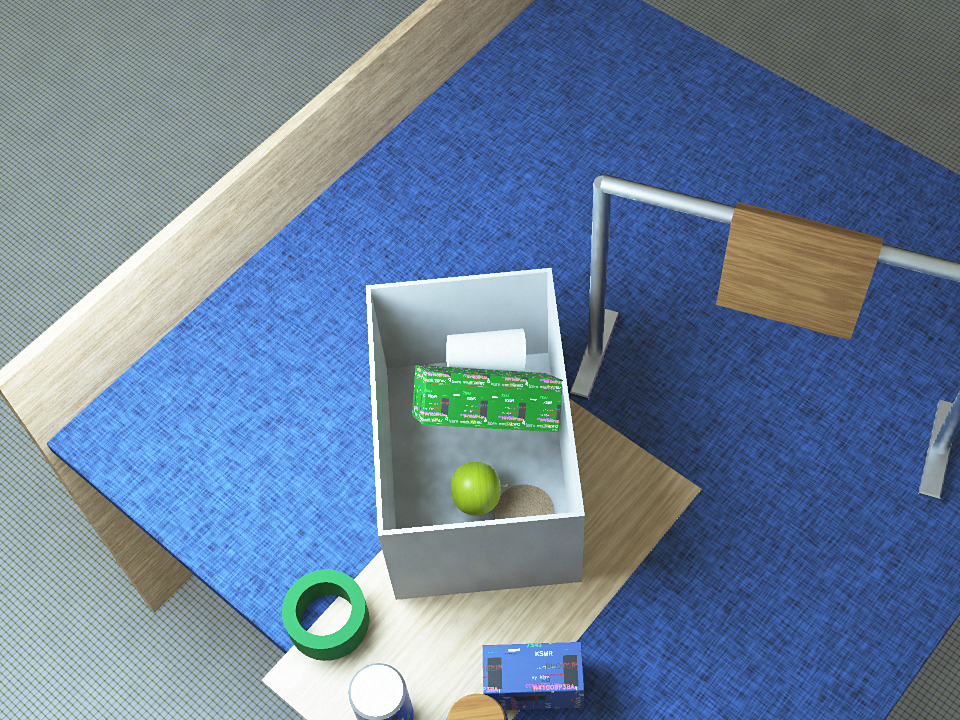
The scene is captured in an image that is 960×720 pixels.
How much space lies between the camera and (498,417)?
182.2 cm

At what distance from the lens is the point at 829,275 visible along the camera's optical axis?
67.85 inches

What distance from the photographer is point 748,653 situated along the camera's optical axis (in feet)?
6.10

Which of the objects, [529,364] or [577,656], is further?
[529,364]

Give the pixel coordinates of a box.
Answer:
(486, 398)

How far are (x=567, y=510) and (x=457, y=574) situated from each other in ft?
0.68

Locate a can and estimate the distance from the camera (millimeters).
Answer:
(380,694), 1740 millimeters

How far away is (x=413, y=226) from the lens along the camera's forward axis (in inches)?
88.73

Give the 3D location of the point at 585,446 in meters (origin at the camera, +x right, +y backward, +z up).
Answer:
(0.155, -2.030, -0.127)

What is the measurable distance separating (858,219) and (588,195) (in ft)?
1.43

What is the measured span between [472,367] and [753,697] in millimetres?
580

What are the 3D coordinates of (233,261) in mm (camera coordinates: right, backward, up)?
(-393, -2204, 157)

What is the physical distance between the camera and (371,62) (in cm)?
219.8

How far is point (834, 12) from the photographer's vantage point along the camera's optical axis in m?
3.39

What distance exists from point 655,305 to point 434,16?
1.978 ft

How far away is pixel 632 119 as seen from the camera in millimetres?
2348

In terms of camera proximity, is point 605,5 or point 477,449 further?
point 605,5

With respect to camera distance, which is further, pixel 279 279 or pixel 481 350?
pixel 279 279

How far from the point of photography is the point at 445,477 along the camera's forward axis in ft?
6.60
